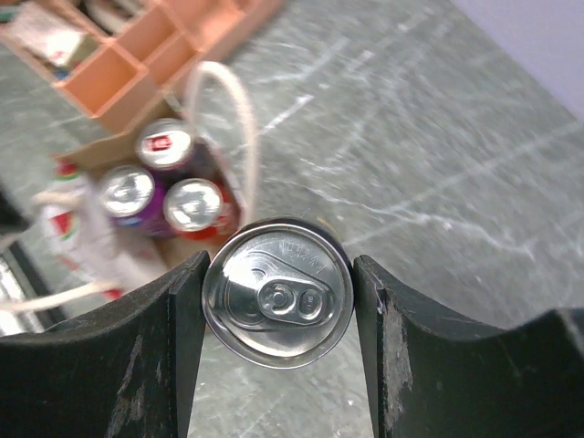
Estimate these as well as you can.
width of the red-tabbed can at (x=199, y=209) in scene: 72mm.
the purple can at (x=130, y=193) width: 58mm.
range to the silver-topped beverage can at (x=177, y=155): 349mm.
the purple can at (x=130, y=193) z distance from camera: 359mm.
